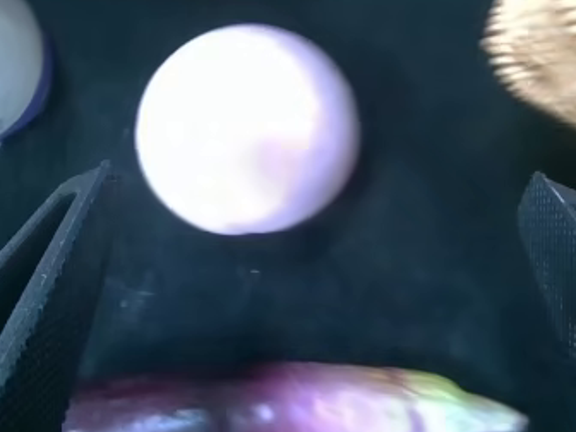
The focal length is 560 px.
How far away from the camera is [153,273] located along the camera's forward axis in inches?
8.36

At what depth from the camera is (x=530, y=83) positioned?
0.181 metres

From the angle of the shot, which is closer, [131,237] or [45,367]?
[45,367]

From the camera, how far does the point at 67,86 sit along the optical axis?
0.691ft

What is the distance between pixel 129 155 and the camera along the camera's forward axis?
8.26 inches

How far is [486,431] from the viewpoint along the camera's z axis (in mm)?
183

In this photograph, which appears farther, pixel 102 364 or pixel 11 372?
pixel 102 364

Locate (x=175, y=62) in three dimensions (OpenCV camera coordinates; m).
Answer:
(-0.033, -0.046, 0.164)

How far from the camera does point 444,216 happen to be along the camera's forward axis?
19.6 cm

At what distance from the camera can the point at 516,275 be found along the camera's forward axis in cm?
19.4

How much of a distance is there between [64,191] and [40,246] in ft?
0.054

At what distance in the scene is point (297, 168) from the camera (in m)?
0.161

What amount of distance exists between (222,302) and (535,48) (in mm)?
135

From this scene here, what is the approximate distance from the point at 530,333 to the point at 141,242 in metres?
0.145

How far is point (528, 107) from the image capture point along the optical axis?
0.189 m

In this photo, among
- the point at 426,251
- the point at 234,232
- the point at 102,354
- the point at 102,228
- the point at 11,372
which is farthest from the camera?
the point at 102,354

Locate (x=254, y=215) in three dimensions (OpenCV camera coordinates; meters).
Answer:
(-0.010, 0.000, 0.168)

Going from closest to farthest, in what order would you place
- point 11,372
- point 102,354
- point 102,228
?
1. point 11,372
2. point 102,228
3. point 102,354

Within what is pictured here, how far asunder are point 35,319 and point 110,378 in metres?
0.125

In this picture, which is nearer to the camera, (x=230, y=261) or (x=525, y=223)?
(x=525, y=223)

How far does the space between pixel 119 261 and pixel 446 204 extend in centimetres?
12.4

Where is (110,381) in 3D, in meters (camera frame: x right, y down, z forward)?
(-0.063, 0.059, 0.197)

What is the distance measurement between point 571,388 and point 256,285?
117 millimetres
